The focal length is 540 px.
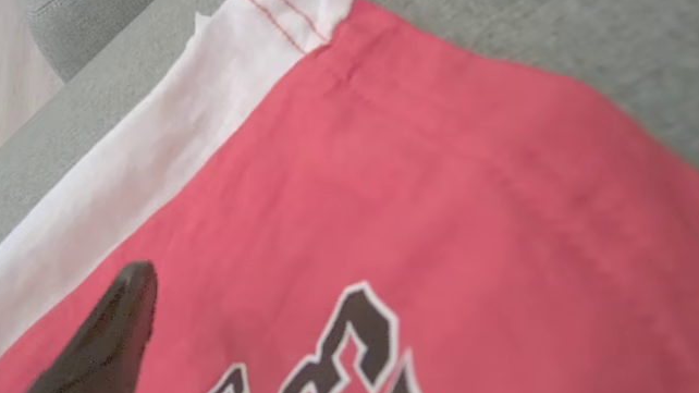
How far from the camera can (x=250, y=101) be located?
129 mm

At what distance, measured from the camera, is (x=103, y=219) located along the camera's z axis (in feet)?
0.415

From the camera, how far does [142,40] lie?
0.634ft

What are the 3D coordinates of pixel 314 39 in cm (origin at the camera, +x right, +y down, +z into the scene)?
(-0.8, -3.6, 12.6)

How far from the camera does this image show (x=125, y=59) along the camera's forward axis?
194 millimetres

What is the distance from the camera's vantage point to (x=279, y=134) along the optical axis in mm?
120

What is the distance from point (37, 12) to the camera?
390 mm

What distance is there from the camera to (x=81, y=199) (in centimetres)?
12.5

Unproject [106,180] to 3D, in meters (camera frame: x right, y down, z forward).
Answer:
(-0.060, -0.004, 0.126)

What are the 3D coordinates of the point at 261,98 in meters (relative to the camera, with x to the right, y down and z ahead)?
(-0.021, -0.023, 0.128)

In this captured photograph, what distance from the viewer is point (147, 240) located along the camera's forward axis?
0.129 metres

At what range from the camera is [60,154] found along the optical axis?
18.6cm
